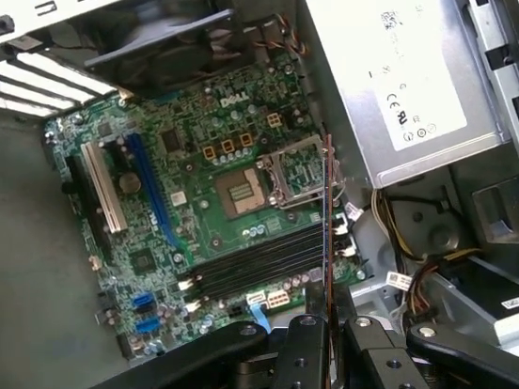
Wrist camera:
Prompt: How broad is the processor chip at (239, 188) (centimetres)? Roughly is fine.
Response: roughly 4 centimetres

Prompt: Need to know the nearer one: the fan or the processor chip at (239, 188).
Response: That would be the fan.

